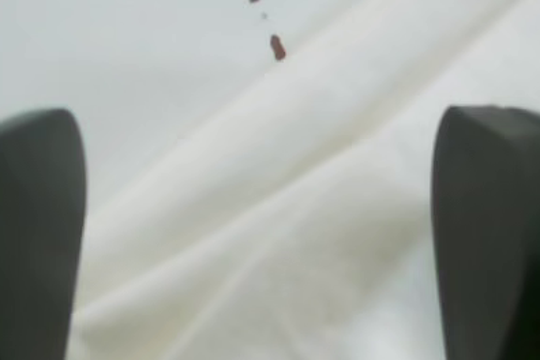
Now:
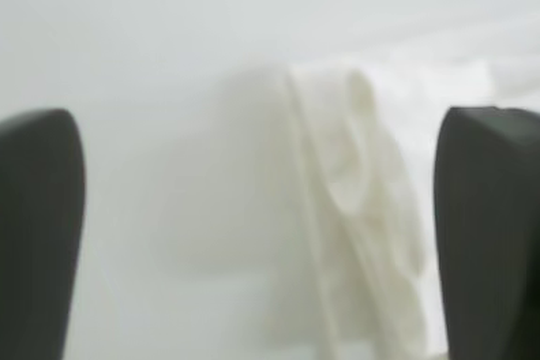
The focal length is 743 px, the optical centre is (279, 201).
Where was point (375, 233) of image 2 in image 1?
hidden
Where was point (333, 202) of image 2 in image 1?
out of view
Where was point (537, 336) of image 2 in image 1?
on the gripper
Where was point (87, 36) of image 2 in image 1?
out of view
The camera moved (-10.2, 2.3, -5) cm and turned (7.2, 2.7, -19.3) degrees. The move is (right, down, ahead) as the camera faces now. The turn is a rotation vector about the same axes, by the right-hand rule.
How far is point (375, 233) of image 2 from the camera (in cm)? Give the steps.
Match in image 1: hidden, so can't triangulate
Depth by eye ≈ 21.1 cm
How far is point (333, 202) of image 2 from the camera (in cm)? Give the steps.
Match in image 1: out of view, so can't triangulate
Depth by eye ≈ 20.9 cm
